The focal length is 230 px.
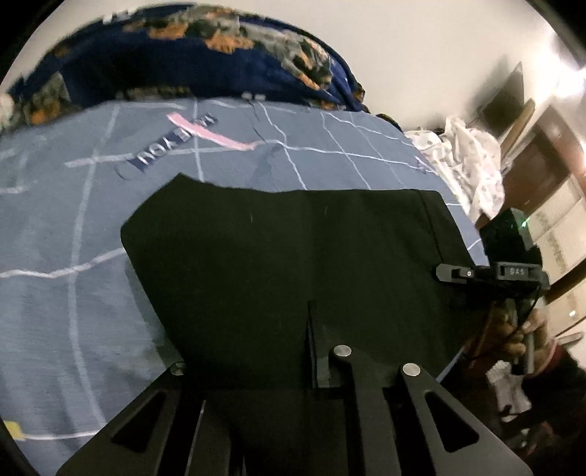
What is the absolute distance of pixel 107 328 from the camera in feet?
0.358

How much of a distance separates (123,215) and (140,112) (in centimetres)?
18.6

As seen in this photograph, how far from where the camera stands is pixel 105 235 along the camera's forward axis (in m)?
0.140

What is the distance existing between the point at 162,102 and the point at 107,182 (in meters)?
0.179

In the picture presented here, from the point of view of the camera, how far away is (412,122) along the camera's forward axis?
871 millimetres

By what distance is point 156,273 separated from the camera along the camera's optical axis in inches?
4.36

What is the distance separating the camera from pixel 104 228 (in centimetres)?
14.2

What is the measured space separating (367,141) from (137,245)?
48.1 centimetres

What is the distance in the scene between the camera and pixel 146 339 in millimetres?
122

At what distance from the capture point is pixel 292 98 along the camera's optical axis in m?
0.385

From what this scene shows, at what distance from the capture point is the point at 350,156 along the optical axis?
1.203 feet

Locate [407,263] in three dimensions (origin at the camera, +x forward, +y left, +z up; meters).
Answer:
(0.180, -0.100, -0.014)

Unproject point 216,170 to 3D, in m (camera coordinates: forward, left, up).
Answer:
(0.225, 0.083, 0.084)

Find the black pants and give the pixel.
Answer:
(293,263)

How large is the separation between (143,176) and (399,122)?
1038 millimetres

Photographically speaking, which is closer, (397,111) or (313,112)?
(313,112)

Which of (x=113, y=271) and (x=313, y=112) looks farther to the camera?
(x=313, y=112)

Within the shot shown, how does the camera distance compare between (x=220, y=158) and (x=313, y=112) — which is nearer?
(x=220, y=158)
